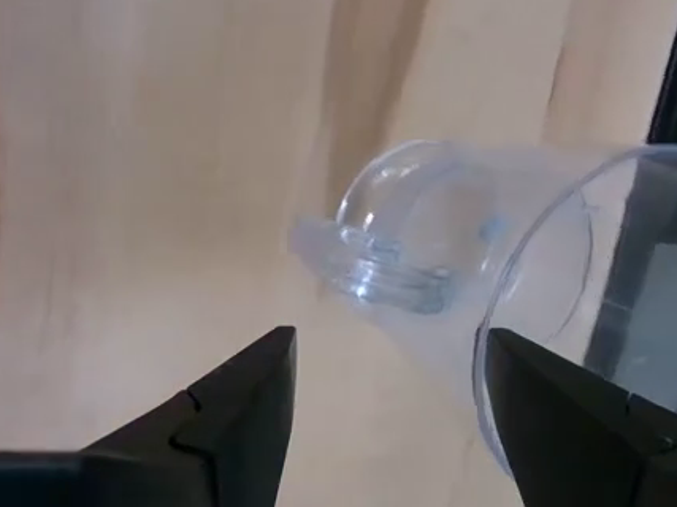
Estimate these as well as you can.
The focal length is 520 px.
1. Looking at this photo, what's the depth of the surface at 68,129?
5.1 in
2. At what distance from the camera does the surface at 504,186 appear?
7.2 in
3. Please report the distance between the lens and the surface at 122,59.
5.2 in
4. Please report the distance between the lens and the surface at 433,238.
7.0 in
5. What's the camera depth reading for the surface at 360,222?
6.5 in
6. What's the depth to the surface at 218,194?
5.8 in
